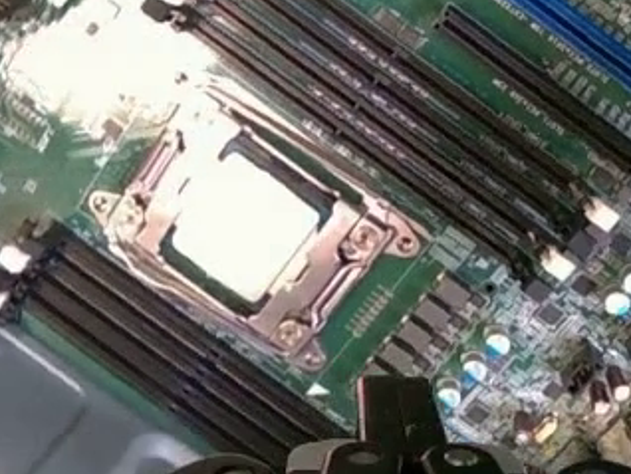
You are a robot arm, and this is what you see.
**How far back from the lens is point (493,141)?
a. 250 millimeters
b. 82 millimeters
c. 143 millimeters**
a.

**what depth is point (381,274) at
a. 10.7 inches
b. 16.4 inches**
a.

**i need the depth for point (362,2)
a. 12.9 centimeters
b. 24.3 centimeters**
b.

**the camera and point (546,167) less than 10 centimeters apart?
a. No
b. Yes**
a.

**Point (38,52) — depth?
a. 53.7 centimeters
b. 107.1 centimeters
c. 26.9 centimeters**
c.

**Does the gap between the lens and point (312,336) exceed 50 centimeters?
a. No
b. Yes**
a.

